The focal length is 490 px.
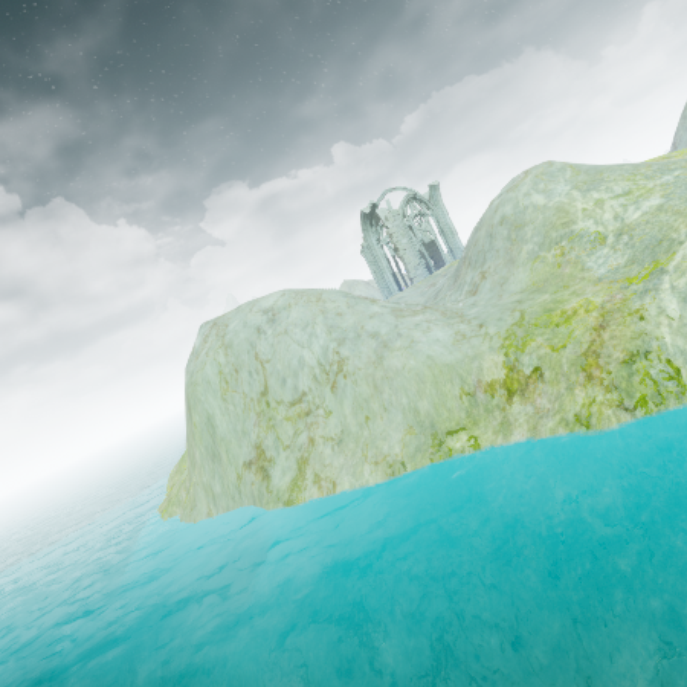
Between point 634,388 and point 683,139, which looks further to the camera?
point 683,139

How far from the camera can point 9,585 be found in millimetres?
39332

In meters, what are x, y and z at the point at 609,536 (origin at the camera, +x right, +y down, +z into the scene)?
(6.21, 4.58, 11.62)

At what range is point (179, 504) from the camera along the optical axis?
25692 mm

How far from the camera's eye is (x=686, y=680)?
956cm

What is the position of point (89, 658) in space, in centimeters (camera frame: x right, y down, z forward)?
(-1107, 1374, 1993)

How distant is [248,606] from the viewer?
53.7ft

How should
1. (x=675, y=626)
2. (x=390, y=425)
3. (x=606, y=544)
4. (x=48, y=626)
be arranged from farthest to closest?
(x=48, y=626) > (x=390, y=425) > (x=606, y=544) > (x=675, y=626)

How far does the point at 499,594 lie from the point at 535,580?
92 centimetres

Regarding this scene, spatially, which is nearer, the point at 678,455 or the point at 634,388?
the point at 678,455

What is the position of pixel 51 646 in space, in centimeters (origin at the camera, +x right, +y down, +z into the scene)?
(-1441, 1496, 2249)

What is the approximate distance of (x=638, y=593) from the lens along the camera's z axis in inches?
418

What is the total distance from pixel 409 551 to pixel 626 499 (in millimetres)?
5704

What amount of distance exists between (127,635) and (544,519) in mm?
17585

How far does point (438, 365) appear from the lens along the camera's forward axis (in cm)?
1728

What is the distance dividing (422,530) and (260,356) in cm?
1116

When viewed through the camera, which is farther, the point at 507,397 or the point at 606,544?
the point at 507,397

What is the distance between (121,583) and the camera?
974 inches

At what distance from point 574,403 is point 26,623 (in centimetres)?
3177

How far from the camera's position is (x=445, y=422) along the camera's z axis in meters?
16.6

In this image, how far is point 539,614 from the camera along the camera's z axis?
1150cm

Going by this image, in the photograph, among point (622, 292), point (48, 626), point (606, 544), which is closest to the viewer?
point (606, 544)

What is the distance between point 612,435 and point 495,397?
3.88 m
